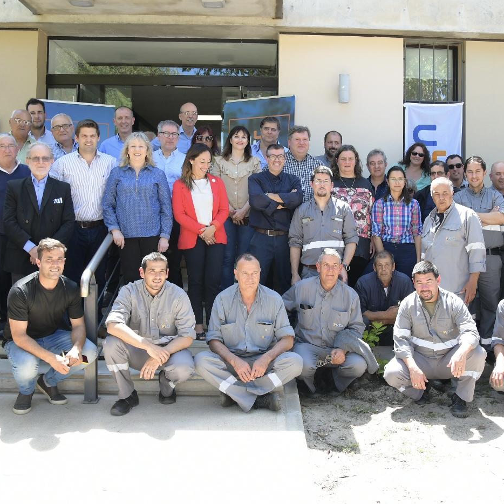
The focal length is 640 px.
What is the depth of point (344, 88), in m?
8.289
